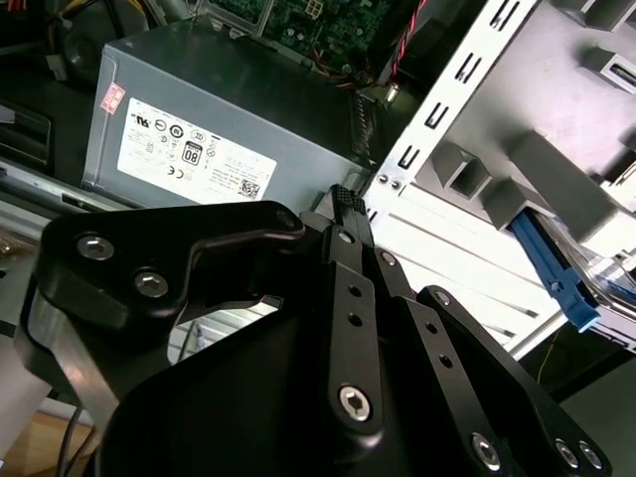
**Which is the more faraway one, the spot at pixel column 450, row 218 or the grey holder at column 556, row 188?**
the spot at pixel column 450, row 218

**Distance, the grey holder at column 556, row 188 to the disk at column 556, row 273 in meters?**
about 0.062 m

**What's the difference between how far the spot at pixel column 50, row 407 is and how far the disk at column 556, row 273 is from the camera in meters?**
about 0.607 m

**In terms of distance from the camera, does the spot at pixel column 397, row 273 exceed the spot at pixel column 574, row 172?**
no

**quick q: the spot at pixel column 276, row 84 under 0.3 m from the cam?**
yes

